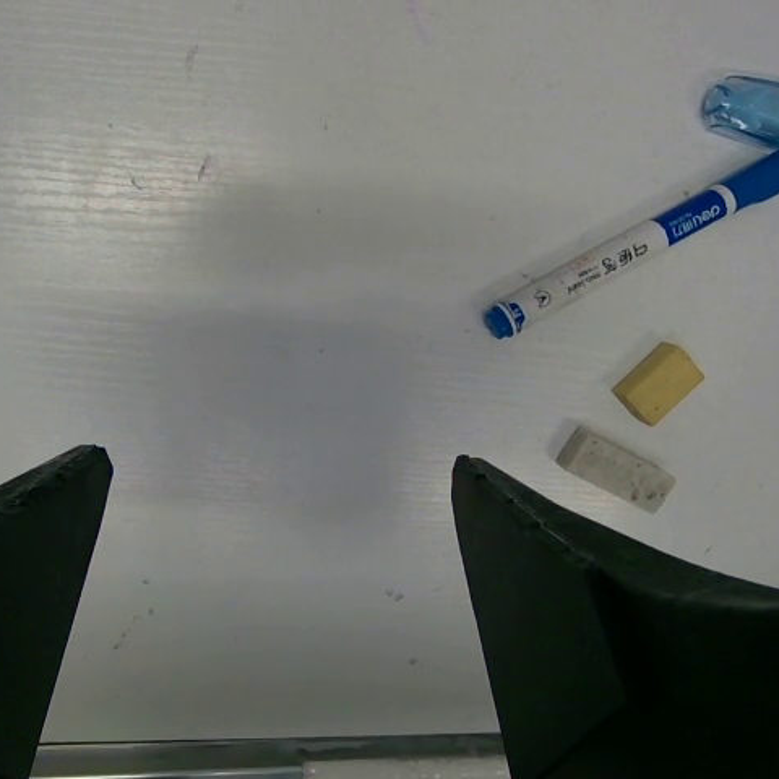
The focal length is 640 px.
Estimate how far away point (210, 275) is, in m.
0.258
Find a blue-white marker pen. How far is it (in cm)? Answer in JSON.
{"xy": [776, 174], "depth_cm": 26.3}
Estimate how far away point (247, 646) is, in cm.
30.5
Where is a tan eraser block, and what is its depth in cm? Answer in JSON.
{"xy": [661, 382], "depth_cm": 28.2}
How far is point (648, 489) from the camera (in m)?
0.296
